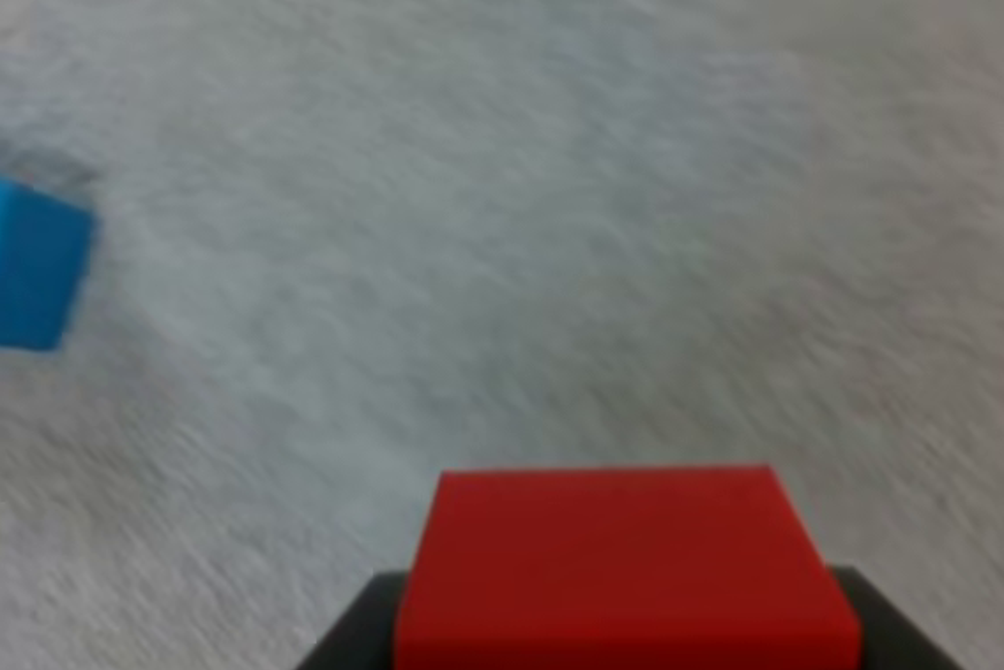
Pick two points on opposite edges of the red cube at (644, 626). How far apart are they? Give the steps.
Real span ~ 4.2 cm
Opposite edges: (396, 626), (858, 626)
Span in the image = 858 - 396 = 462 px
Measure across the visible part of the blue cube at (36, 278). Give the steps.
Real span ~ 3.9 cm
Opposite edges: (36, 193), (36, 349)
Span in the image = 349 - 193 = 156 px
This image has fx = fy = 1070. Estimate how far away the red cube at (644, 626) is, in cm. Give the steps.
Distance from the camera = focal length * real span / span in the image = 1070 * 4.2 / 462 = 9.7 cm
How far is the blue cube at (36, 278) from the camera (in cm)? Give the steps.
Distance from the camera = focal length * real span / span in the image = 1070 * 3.9 / 156 = 26.8 cm
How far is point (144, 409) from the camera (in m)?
0.278
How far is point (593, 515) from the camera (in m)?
0.121
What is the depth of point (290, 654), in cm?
27.5
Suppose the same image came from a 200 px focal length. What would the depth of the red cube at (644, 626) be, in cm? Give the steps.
Distance from the camera = focal length * real span / span in the image = 200 * 4.2 / 462 = 1.8 cm
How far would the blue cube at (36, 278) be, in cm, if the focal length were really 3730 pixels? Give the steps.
Distance from the camera = focal length * real span / span in the image = 3730 * 3.9 / 156 = 93.2 cm
